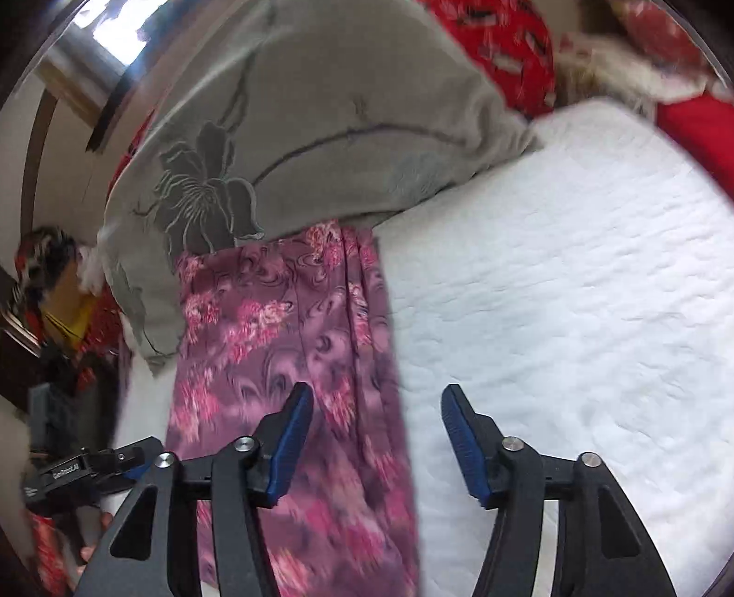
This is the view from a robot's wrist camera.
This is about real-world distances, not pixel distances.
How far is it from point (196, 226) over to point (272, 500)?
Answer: 0.290 m
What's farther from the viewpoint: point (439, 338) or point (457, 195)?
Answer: Point (457, 195)
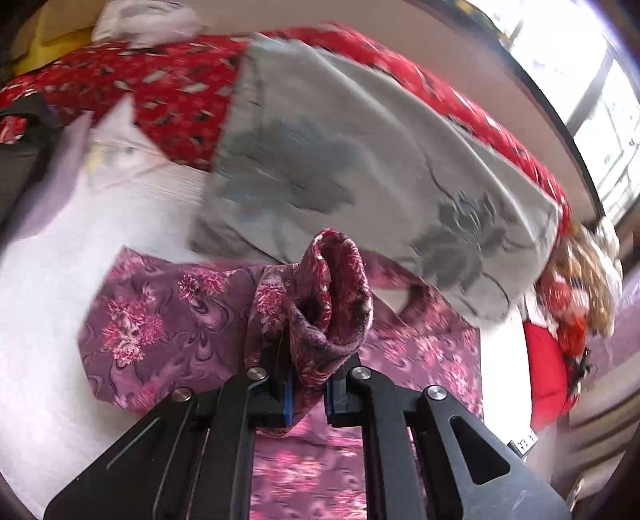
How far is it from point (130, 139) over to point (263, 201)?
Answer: 0.332 m
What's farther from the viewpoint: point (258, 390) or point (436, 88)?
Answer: Point (436, 88)
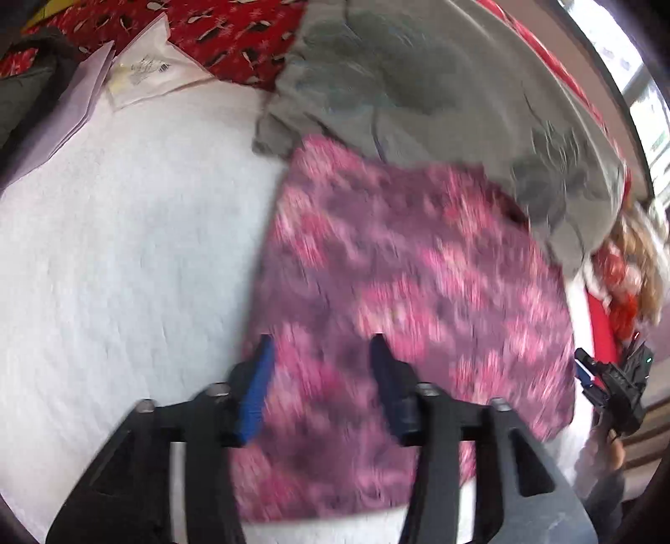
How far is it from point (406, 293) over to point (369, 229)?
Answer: 0.055 m
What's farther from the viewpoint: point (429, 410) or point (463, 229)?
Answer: Point (463, 229)
